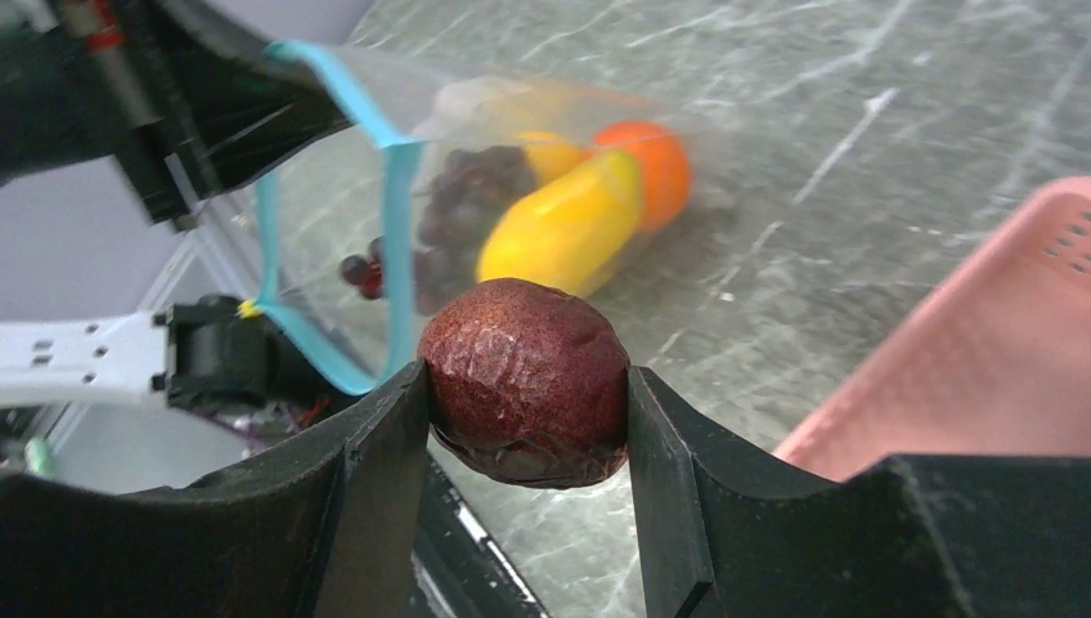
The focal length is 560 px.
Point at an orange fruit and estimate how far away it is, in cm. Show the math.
Location: (642, 138)
Endpoints: (623, 121), (677, 214)
Span in pixels = √((677 − 623)² + (214 − 121)²) = 108 px
Physical span ≈ 7.0 cm
Depth = focal length × physical span / span in pixels = 560 × 7.0 / 108 = 36.3 cm
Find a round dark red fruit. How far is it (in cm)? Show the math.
Location: (520, 350)
Endpoints: (519, 484), (527, 282)
Span in pixels = √((527 − 519)² + (484 − 282)²) = 202 px
Physical span ≈ 5.1 cm
Depth = focal length × physical span / span in pixels = 560 × 5.1 / 202 = 14.1 cm
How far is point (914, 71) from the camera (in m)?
0.366
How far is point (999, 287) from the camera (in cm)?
32.3
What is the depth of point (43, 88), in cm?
17.3
